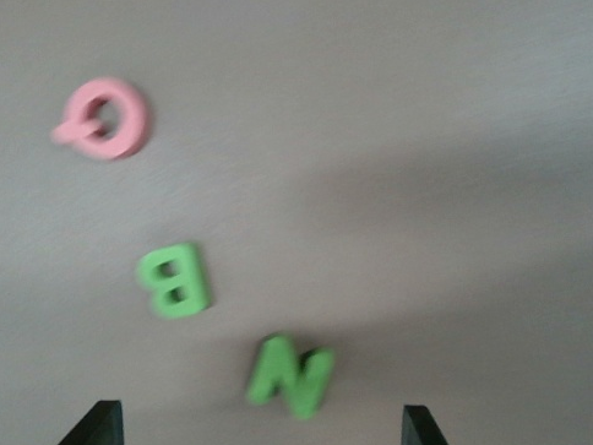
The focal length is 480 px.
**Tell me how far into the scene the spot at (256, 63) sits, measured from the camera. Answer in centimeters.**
20.2

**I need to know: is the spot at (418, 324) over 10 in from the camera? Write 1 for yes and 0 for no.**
0

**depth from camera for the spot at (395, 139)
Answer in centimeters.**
20.0

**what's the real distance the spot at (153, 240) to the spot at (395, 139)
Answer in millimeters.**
114

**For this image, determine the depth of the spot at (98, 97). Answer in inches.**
7.9

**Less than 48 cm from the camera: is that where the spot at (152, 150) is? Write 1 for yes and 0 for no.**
1

